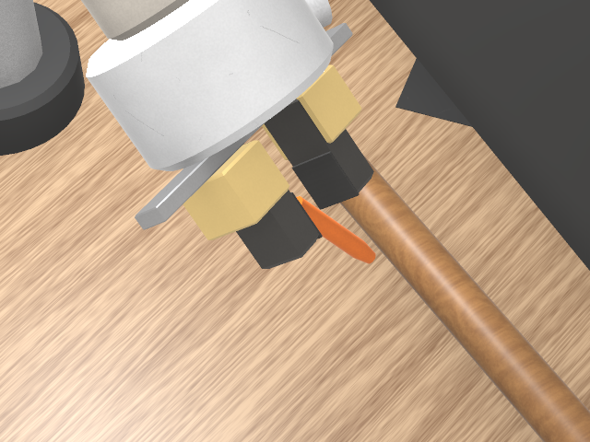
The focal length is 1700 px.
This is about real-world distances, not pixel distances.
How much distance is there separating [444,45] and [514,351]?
18.7 centimetres

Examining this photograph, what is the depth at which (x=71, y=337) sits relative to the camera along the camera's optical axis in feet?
2.694

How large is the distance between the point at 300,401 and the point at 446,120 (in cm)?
19.0

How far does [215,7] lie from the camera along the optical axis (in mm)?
563

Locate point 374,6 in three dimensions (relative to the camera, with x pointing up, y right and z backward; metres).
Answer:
(0.120, 0.045, -0.953)

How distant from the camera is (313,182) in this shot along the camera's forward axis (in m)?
0.632

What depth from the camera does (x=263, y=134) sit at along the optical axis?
0.897 metres

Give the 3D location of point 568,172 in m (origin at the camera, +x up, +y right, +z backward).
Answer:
(0.023, 0.132, -0.817)

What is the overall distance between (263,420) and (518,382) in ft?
0.392

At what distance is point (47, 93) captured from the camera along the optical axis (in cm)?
87.3

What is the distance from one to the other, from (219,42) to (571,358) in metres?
0.316

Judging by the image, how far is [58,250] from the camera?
853 mm

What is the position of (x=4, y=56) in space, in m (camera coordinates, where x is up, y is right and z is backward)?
(0.083, -0.147, -0.858)

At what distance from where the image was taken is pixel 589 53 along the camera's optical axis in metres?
0.751

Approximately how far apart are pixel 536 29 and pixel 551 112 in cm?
4.3

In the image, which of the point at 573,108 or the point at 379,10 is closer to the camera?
the point at 573,108

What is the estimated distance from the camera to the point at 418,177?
87.8 centimetres

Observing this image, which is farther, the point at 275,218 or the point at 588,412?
the point at 588,412

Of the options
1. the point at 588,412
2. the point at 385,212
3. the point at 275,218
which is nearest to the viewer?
the point at 275,218

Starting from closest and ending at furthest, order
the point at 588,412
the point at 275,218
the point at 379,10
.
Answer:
the point at 275,218
the point at 588,412
the point at 379,10

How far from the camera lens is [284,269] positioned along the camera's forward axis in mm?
844

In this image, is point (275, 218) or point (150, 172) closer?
point (275, 218)

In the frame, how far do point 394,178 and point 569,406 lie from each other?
0.172m
